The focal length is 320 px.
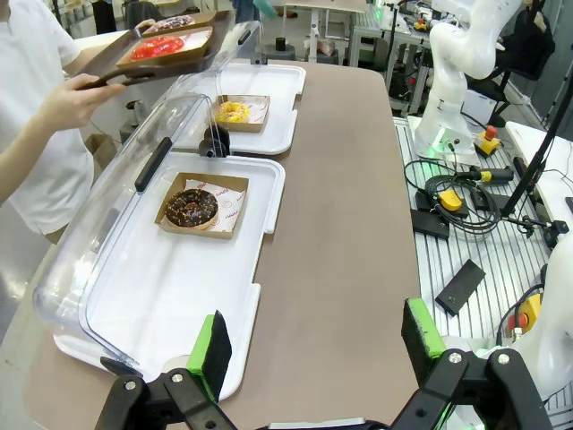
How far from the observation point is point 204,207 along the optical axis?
552 mm

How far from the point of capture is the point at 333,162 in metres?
0.683

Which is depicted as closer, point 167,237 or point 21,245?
point 167,237

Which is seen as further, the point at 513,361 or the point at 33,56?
the point at 33,56

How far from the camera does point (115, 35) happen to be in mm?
1472

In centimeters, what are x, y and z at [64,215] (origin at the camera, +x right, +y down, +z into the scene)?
(-52.3, -0.9, 64.5)

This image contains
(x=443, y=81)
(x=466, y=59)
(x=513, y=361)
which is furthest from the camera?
(x=443, y=81)

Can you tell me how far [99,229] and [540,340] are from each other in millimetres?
572

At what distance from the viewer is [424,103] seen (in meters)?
2.415

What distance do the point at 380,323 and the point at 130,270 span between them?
409 millimetres

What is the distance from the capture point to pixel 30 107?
0.461 meters

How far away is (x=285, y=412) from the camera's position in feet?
1.210

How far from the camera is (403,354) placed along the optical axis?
1.380ft

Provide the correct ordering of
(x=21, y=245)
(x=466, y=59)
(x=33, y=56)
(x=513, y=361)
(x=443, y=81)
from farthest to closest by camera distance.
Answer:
(x=21, y=245) > (x=443, y=81) > (x=466, y=59) > (x=33, y=56) > (x=513, y=361)

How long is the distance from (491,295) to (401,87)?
2.286m

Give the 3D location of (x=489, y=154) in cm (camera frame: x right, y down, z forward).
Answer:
(70.0, -22.3, 95.0)

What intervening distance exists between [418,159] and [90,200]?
88.9 centimetres

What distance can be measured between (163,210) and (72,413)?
374mm

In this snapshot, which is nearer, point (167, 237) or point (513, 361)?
point (513, 361)

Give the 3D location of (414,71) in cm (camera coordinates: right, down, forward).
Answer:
(110.5, -127.5, 244.7)

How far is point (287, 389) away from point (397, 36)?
7.450 feet

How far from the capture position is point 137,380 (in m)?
0.085

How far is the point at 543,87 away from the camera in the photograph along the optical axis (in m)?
2.593
